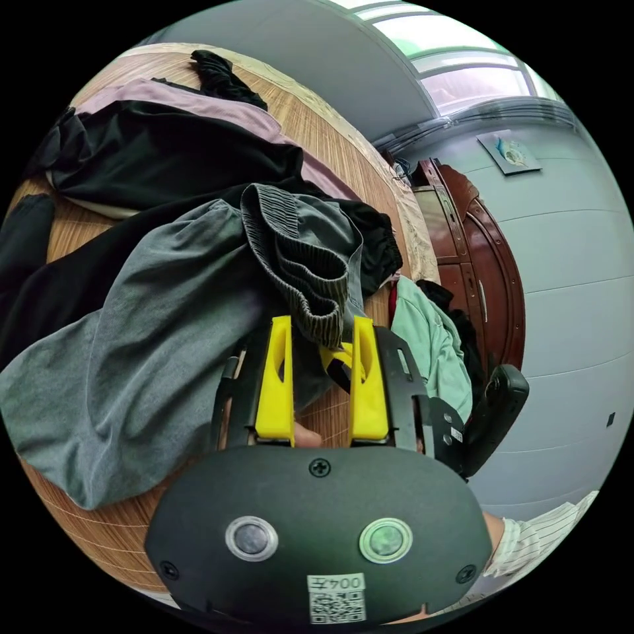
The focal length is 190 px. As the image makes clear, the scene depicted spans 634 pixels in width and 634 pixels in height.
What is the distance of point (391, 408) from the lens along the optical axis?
0.069 meters

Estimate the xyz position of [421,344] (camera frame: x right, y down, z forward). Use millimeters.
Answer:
(322, 68, 541)

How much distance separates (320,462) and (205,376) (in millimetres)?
184

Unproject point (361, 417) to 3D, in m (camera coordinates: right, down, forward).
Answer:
(0.016, 0.037, 0.067)

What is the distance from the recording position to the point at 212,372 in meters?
0.187

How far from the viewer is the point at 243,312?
8.29 inches

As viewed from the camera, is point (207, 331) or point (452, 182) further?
point (452, 182)

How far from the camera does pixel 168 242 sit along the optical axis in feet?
0.472

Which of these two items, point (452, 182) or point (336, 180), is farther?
point (452, 182)

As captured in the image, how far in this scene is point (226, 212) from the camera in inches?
6.88

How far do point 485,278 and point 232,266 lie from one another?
168.2cm

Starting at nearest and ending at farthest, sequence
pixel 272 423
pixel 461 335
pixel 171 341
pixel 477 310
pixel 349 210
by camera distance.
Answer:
1. pixel 272 423
2. pixel 171 341
3. pixel 349 210
4. pixel 461 335
5. pixel 477 310

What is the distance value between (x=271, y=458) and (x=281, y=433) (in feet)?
0.046

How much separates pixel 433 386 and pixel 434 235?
4.435ft

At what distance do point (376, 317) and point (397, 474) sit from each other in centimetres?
52.6

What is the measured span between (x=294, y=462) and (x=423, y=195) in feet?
6.800

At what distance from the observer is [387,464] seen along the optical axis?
46mm

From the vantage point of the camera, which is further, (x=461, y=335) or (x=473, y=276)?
(x=473, y=276)

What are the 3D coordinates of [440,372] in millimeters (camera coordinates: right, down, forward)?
(376, 154, 503)

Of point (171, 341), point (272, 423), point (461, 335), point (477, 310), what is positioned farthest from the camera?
point (477, 310)

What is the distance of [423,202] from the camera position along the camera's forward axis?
1.362 m

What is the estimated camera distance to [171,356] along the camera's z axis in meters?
0.153

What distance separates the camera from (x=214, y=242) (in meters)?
0.176
